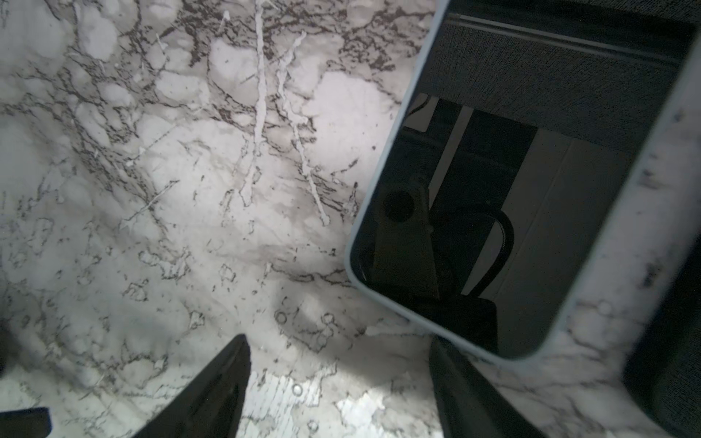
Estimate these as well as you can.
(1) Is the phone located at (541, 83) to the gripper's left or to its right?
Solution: right
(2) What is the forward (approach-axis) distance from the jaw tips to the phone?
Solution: 1.0 in
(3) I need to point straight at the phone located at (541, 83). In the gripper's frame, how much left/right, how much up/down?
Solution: 2.6 in right / 3.4 in up
